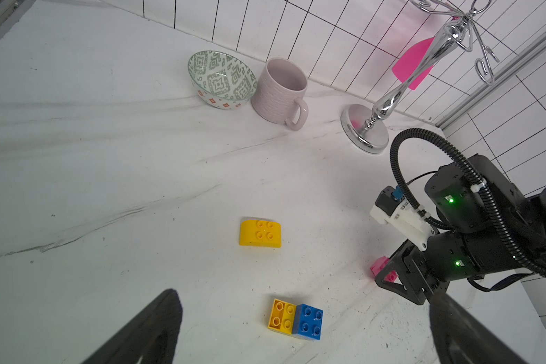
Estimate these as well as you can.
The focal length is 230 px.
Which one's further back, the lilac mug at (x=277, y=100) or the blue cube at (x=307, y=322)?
It's the lilac mug.
